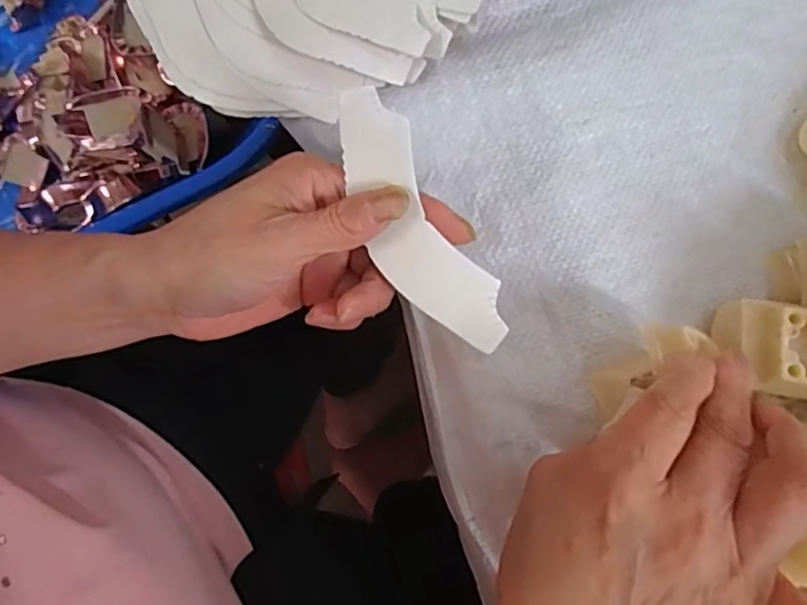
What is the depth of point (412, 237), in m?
0.24
